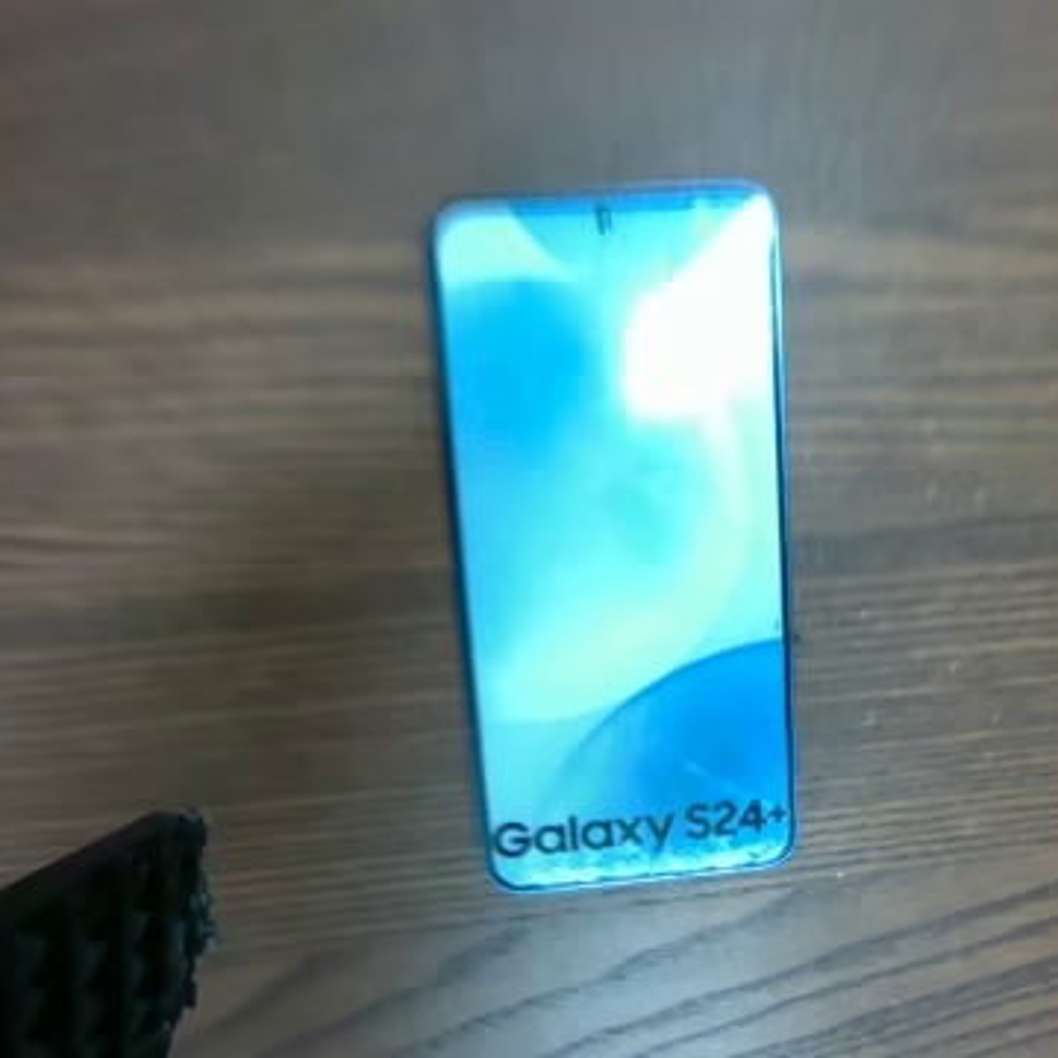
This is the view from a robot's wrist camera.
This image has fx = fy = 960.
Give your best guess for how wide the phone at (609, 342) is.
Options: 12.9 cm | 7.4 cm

7.4 cm

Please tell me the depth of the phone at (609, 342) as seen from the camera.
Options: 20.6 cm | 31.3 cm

20.6 cm

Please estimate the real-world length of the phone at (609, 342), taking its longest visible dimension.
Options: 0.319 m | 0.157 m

0.157 m

